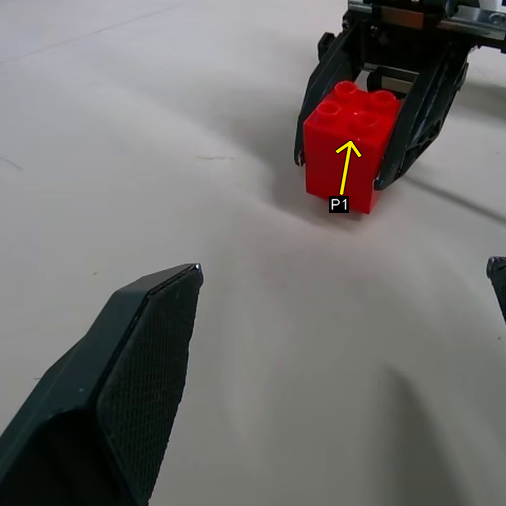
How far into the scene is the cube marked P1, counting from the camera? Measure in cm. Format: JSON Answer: {"result_cm": 15.6}
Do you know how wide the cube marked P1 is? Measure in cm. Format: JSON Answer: {"result_cm": 3.2}
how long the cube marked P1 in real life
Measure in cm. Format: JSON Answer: {"result_cm": 4.7}
